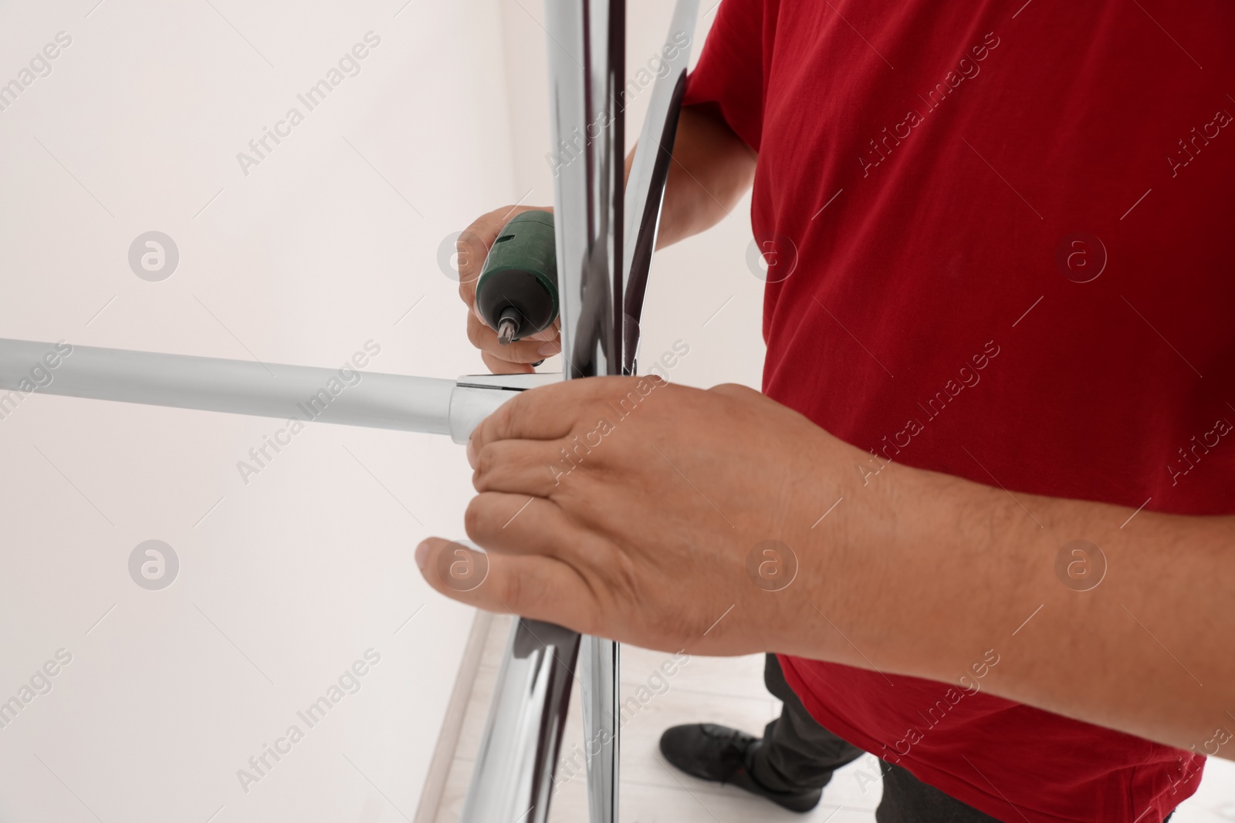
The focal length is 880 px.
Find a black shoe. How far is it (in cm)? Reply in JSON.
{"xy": [726, 761], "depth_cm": 129.5}
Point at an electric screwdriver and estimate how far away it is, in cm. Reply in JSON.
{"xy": [520, 278], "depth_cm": 47.7}
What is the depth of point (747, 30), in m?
0.714
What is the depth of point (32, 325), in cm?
53.7
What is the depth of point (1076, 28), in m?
0.451
